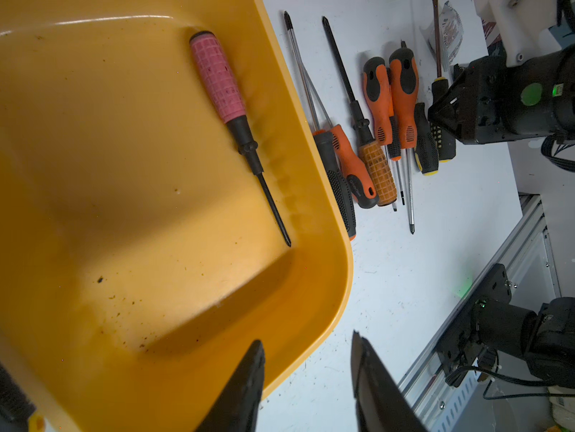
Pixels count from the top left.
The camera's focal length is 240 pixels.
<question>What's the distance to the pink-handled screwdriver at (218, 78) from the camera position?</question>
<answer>About 17.2 cm.</answer>
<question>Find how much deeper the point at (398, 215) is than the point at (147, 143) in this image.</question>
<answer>About 11.0 cm.</answer>
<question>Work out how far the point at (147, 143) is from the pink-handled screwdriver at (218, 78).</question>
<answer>About 6.4 cm.</answer>
